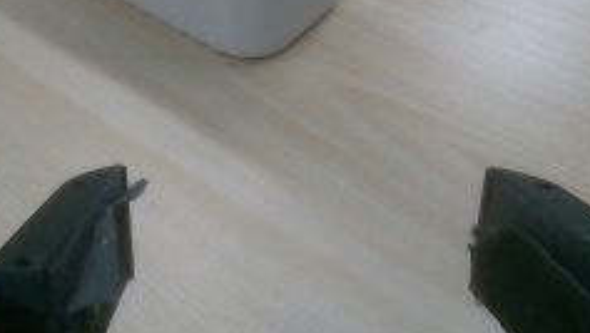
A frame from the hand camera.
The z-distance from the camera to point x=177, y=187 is 18.7 cm.
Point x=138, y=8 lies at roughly 24.2 cm from the camera.
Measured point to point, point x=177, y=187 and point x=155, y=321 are 4.8 cm apart.
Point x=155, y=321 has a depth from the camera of 16.0 cm.
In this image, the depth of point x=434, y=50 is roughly 22.8 cm.
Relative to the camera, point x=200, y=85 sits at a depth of 21.5 cm.
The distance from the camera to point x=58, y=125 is 20.2 cm.
